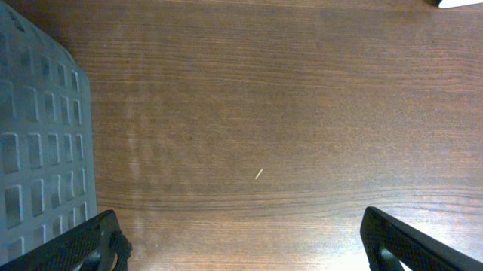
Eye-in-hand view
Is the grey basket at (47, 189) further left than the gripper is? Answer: Yes
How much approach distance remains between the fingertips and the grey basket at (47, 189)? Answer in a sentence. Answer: Measured along the approach axis, the fingertips are short of the grey basket at (47, 189) by 10.2cm.
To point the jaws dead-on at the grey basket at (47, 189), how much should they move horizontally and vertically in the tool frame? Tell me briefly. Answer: It's 17.4cm left and 6.6cm down in the gripper's frame.
